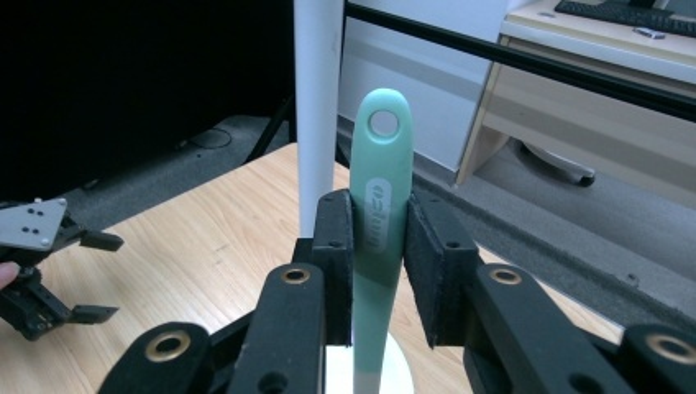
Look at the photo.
Distance of the pole at 317,99 from the lens? A rough figure will do.
Answer: about 6 inches
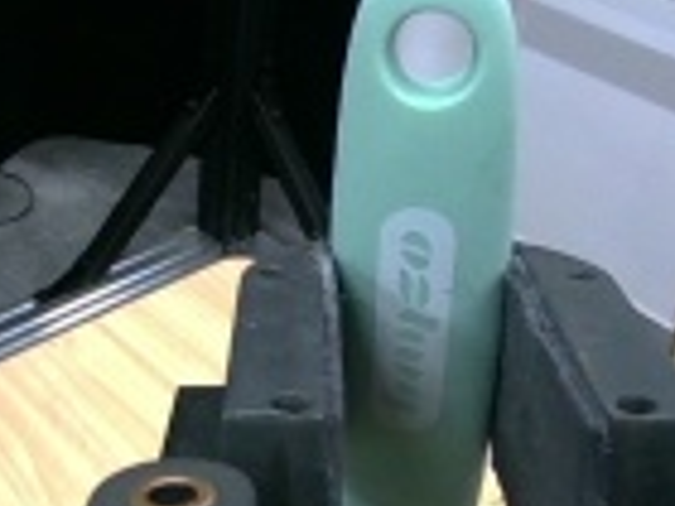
Distance of the spatula at 421,286 from the lens? A rough figure will do.
Answer: about 4 inches
